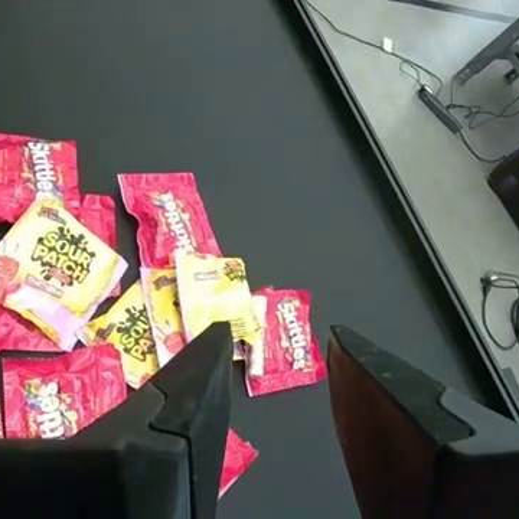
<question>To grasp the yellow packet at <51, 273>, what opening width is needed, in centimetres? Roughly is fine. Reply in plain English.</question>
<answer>The yellow packet at <51, 273> has a width of 8 centimeters.</answer>
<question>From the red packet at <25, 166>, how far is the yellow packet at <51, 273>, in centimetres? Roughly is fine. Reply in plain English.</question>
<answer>The direct distance between the red packet at <25, 166> and the yellow packet at <51, 273> works out to 9 centimeters.</answer>
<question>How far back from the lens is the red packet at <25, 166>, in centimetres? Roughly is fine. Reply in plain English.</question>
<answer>The distance from the camera to the red packet at <25, 166> is 35 centimeters.</answer>
